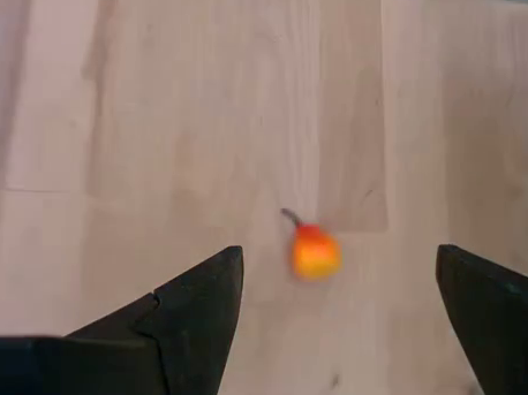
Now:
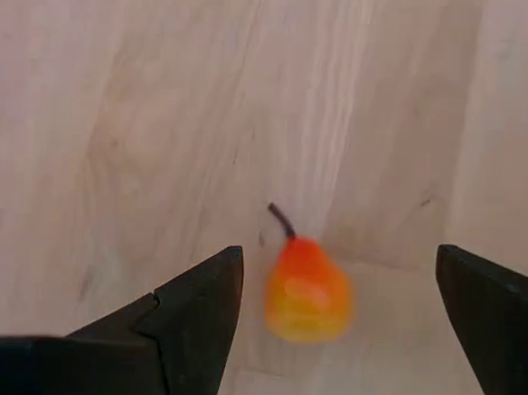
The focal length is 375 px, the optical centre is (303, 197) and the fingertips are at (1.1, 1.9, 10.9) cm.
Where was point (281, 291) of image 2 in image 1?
[300, 255]
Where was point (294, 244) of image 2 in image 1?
[301, 229]
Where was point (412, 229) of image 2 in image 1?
[366, 208]
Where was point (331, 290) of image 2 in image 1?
[328, 249]
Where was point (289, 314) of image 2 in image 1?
[307, 267]
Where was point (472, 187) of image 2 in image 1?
[396, 178]
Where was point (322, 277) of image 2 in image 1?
[321, 243]
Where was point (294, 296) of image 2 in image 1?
[308, 257]
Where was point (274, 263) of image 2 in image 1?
[293, 241]
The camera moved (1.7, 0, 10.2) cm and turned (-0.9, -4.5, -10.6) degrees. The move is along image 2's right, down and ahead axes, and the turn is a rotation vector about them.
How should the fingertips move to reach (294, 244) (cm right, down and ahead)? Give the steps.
In image 1: (301, 229)
Lens distortion: small
With the camera's turn undone = (301, 229) rotated by (0.9, 4.5, 10.6) degrees = (325, 225)
Parallax in x = 325 − 294 = 31 px
Pixels from centre = 325 − 303 = 22 px
Depth = (focal length × move right − pixels from centre × move ahead) / parallax = (375 × 1.7 − 22 × 10.2) / 31 = (637.5 − 224.4) / 31 = 413.1 / 31 = 13.3 cm
Right of the camera = (x − centre x) × depth / focal length = (294 − 303) × 13.3 / 375 = -0.3 cm
Down from the camera = (y − centre y) × depth / focal length = (244 − 197) × 13.3 / 375 = 1.7 cm
From the fingertips = (right, down, depth) − fingertips = (-0.3, 1.7, 13.3) − (1.1, 1.9, 10.9) = (-1.4, -0.2, 2.4) cm
If I closed now, would that point be between the fingertips? no
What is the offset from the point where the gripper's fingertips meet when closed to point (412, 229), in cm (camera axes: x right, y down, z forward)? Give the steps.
In image 1: (366, 208)
Lens distortion: small
With the camera's turn undone = (366, 208) rotated by (0.9, 4.5, 10.6) degrees = (394, 217)
Parallax in x = 394 − 412 = -18 px
Pixels from centre = 394 − 303 = 91 px
Depth = (focal length × move right − pixels from centre × move ahead) / parallax = (375 × 1.7 − 91 × 10.2) / (-18) = (637.5 − 928.2) / (-18) = -290.7 / (-18) = 16.1 cm
Right of the camera = (x − centre x) × depth / focal length = (412 − 303) × 16.1 / 375 = 4.7 cm
Down from the camera = (y − centre y) × depth / focal length = (229 − 197) × 16.1 / 375 = 1.4 cm
From the fingertips = (right, down, depth) − fingertips = (4.7, 1.4, 16.1) − (1.1, 1.9, 10.9) = (3.6, -0.5, 5.2) cm
If I closed now, would that point be between the fingertips? no
